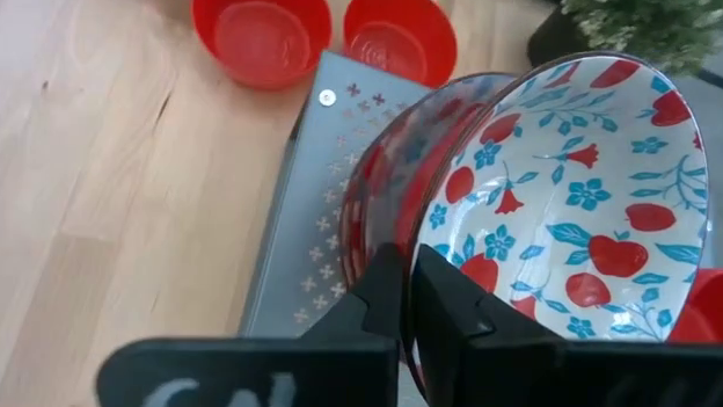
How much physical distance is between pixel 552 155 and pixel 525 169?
1.2 centimetres

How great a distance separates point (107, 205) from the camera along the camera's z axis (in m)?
0.306

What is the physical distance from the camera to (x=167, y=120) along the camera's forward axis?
331 mm

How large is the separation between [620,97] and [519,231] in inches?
2.41

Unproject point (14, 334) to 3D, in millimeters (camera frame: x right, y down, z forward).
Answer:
(-256, 97, 275)

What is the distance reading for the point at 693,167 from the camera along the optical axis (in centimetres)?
13.9

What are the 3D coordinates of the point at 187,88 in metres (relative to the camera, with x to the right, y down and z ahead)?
(-0.158, -0.104, 0.339)

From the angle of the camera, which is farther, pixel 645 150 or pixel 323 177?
pixel 323 177

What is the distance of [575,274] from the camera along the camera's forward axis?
15.8cm

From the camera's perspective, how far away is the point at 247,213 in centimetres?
33.8

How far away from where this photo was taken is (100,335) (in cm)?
29.1

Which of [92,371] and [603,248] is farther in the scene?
[92,371]

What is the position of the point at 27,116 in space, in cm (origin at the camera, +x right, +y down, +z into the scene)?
(-26.7, -6.9, 29.9)

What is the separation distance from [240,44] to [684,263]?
0.367m

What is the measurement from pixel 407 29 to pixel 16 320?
43.2 cm

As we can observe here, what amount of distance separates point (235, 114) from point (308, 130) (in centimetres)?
17.2

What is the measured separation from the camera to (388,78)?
22.7 cm

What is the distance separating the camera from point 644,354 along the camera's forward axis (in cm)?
3.3

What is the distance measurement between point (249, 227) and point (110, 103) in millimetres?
157

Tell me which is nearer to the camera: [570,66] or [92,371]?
[570,66]

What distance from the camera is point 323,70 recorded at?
215mm

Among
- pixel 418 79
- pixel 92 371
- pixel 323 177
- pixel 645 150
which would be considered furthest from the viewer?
pixel 418 79

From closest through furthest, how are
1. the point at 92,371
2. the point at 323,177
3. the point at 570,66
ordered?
1. the point at 570,66
2. the point at 323,177
3. the point at 92,371
